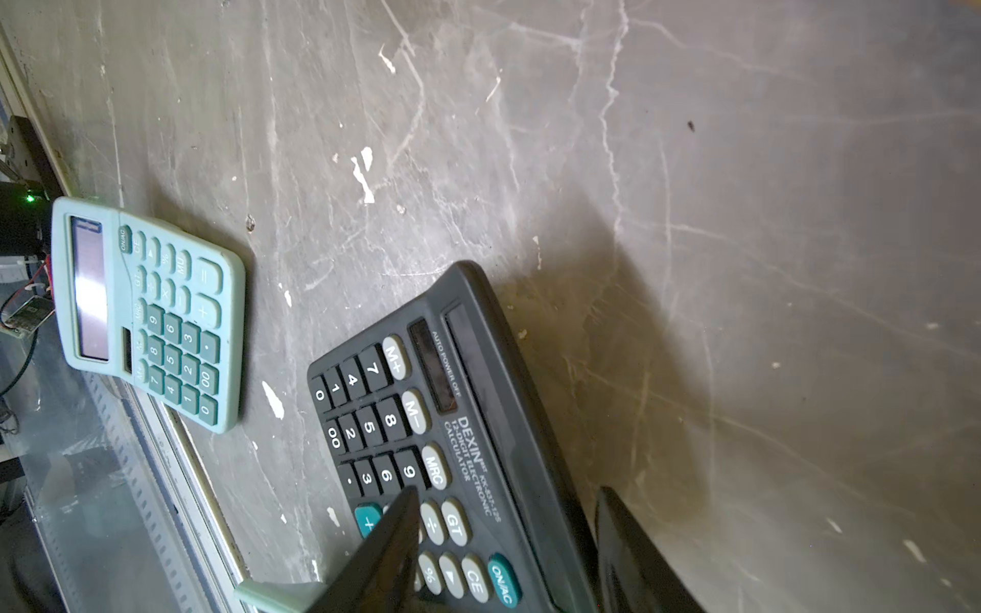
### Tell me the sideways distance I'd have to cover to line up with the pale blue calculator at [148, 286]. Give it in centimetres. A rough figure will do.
The left/right displacement of the pale blue calculator at [148, 286] relative to the tool tip is 24 cm to the left.

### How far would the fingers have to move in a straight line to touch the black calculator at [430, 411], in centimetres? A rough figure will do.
Measured from the fingertips, the black calculator at [430, 411] is 5 cm away.

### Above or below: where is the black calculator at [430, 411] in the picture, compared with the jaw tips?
In the picture, the black calculator at [430, 411] is above the jaw tips.

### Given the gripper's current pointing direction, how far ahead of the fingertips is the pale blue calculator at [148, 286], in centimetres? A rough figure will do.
To be level with the pale blue calculator at [148, 286], the gripper must still advance 15 cm.

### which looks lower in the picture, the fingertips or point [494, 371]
The fingertips are lower in the picture.

